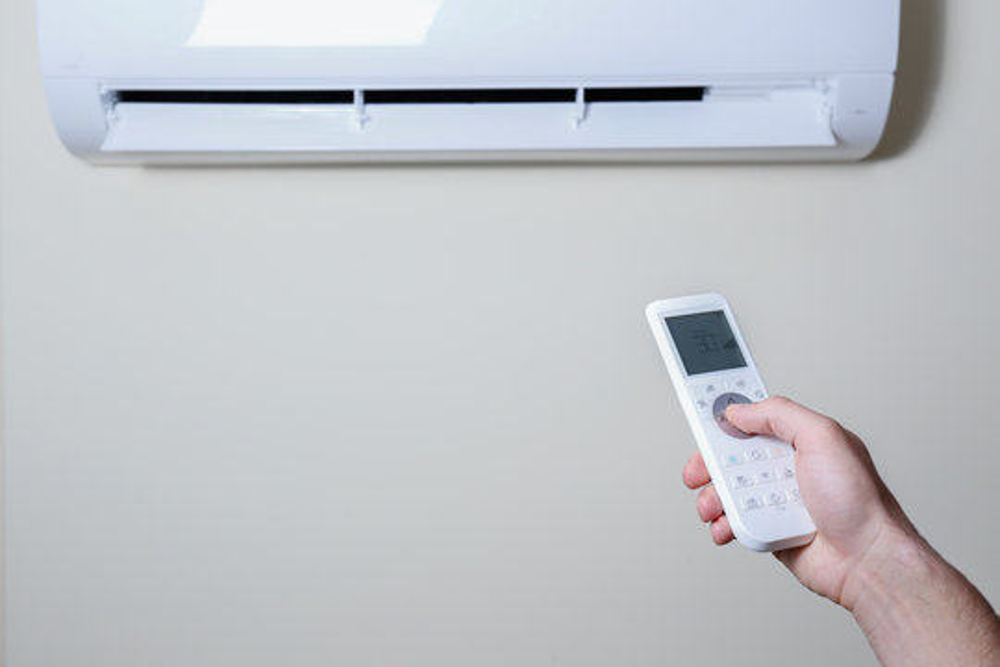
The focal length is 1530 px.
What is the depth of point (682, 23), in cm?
118.1
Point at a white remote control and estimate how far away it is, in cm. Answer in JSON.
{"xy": [719, 441], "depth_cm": 104.9}
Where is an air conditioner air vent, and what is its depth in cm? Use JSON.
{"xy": [430, 93], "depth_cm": 122.1}
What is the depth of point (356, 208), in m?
1.283
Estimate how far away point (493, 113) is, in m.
1.207
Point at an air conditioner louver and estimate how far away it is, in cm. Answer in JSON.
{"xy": [463, 119], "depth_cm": 120.4}
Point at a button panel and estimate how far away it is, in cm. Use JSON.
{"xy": [743, 451], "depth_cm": 104.7}
